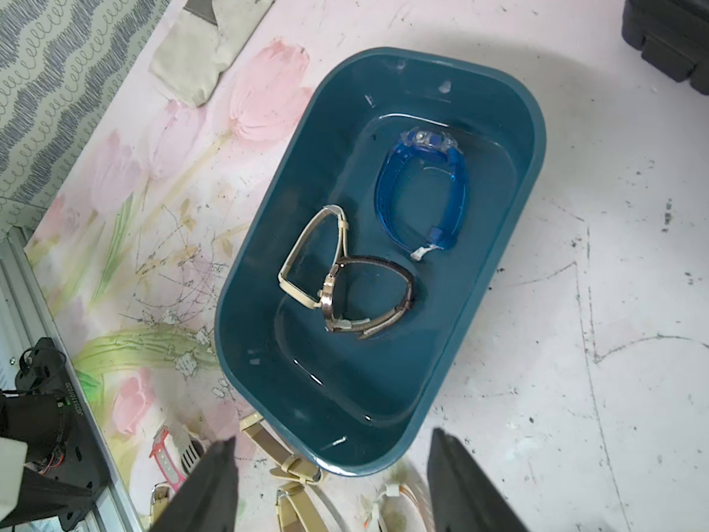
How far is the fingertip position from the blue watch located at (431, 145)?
219 mm.

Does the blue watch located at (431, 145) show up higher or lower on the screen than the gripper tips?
Higher.

